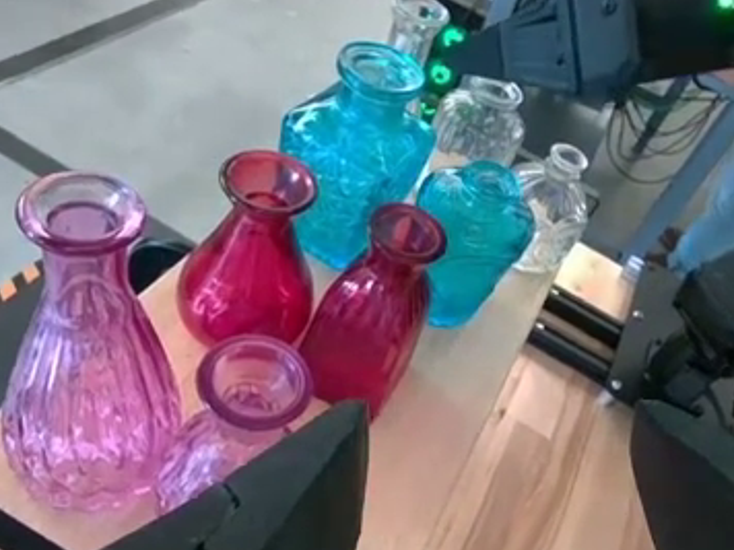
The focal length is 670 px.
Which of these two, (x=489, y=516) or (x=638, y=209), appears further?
(x=638, y=209)

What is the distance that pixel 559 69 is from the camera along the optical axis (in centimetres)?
31.4

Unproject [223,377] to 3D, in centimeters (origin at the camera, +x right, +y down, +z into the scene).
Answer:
(-4.6, 3.4, 22.6)

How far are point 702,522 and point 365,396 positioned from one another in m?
0.266

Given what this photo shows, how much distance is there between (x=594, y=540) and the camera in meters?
0.495

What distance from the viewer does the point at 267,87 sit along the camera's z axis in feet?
7.791

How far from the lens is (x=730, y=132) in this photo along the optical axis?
140.9cm

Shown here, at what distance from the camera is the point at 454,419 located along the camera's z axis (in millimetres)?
367

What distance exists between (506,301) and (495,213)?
3.83 inches

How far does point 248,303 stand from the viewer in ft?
1.095

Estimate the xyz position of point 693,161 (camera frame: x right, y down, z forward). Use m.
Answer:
(0.758, -0.265, 1.486)

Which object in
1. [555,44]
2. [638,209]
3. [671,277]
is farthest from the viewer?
[638,209]

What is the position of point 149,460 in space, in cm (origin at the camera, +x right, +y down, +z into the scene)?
(-8.9, 7.8, 28.6)

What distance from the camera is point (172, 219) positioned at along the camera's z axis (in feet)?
6.025

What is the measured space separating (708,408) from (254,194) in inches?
18.70

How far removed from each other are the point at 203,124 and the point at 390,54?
1.884 meters

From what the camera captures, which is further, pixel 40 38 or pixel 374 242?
pixel 40 38

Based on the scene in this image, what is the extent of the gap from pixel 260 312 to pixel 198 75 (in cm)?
214.6

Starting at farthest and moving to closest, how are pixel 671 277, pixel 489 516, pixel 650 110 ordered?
1. pixel 650 110
2. pixel 671 277
3. pixel 489 516

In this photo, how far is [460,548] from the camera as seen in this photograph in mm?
468

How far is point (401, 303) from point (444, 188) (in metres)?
0.087

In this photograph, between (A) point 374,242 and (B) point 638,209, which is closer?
(A) point 374,242

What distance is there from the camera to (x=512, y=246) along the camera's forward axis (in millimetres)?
369
